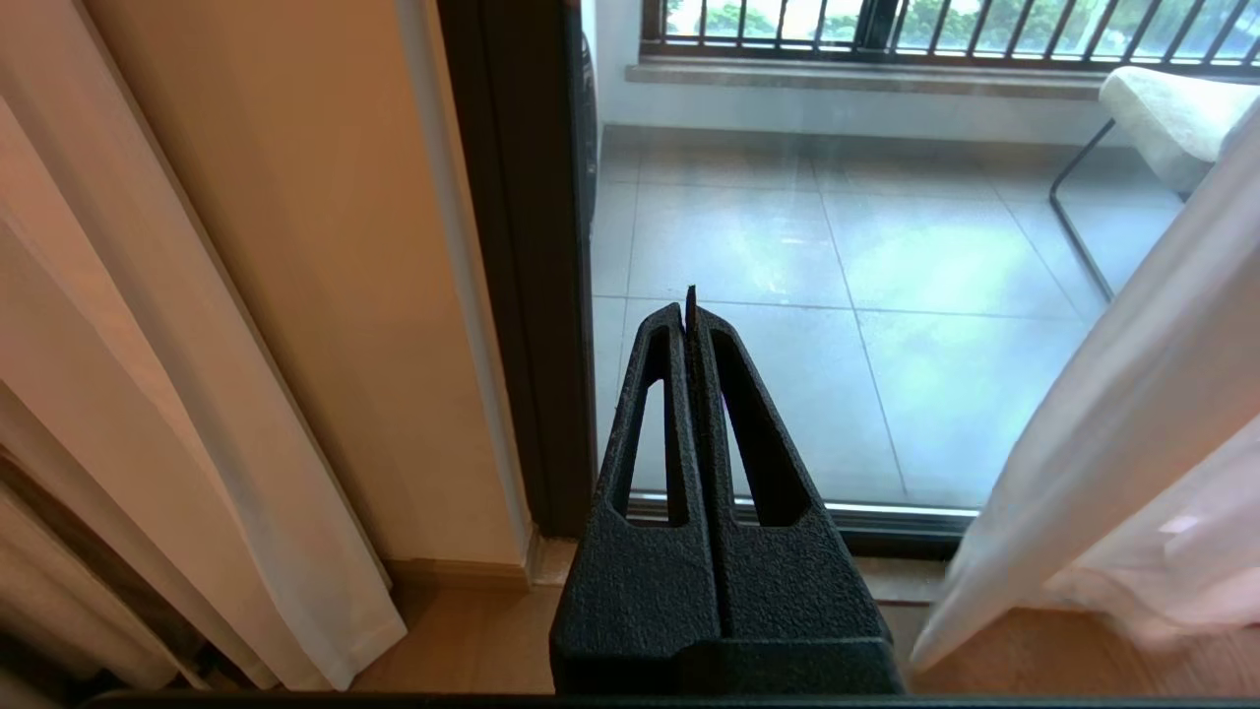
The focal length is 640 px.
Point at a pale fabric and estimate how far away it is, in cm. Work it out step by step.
Location: (138, 372)
Endpoints: (38, 420), (239, 311)
Size in the image = sqrt((239 - 38)^2 + (420 - 311)^2) = 229 px
True size: about 19.3 cm
Distance = focal length * true size / size in the image = 640 * 19.3 / 229 = 53.9 cm
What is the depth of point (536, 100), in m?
0.586
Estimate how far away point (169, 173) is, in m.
0.528
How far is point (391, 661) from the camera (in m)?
1.085
